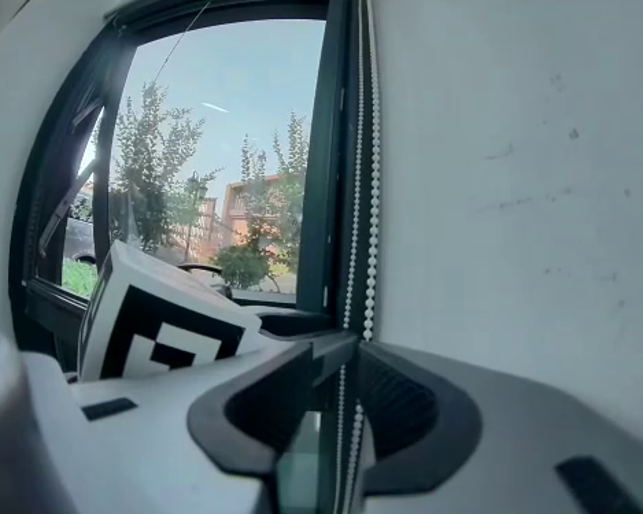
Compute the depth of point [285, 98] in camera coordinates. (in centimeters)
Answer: 38.9
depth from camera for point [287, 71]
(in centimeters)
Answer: 37.5
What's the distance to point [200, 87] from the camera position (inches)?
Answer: 15.5
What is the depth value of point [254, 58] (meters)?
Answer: 0.368
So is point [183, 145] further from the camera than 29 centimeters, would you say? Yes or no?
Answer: Yes.
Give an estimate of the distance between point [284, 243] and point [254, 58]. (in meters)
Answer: 0.466
